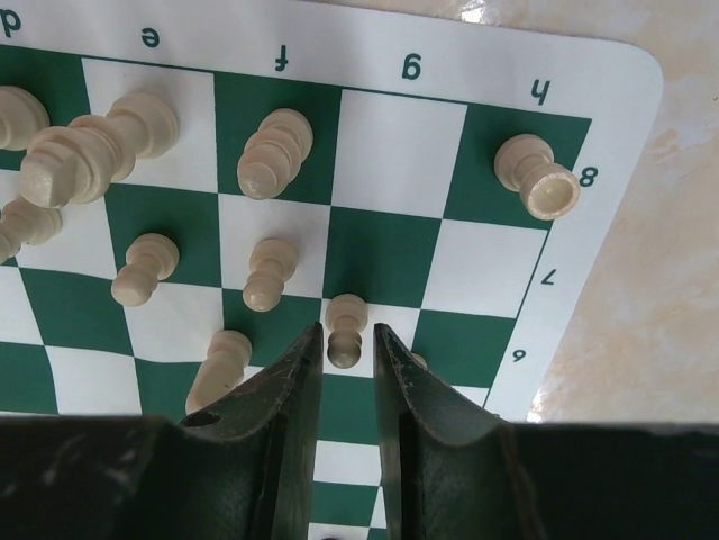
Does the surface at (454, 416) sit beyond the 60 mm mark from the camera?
Yes.
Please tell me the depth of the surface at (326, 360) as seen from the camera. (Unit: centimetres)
17.9 cm.
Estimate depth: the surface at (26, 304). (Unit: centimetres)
16.7 cm.
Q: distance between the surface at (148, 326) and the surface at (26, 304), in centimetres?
4.6 cm.
